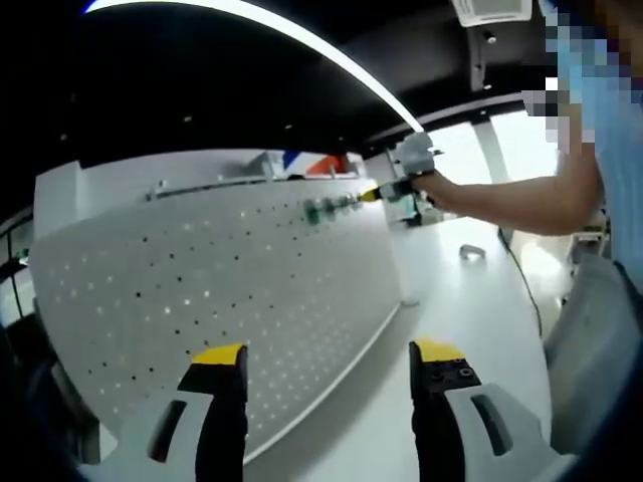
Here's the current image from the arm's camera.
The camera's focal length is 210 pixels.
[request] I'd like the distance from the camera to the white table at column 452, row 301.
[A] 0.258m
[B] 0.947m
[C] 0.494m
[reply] [C]
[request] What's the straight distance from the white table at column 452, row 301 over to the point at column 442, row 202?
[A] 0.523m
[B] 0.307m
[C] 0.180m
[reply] [B]
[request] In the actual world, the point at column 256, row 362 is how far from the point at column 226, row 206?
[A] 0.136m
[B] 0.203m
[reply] [B]
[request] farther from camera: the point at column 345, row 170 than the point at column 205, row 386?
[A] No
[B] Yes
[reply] [B]
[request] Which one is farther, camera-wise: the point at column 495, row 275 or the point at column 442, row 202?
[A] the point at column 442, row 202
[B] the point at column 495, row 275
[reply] [B]
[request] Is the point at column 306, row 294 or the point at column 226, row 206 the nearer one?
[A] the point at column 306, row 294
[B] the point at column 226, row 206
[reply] [B]
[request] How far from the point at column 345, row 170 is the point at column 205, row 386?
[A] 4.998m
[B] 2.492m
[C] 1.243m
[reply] [A]
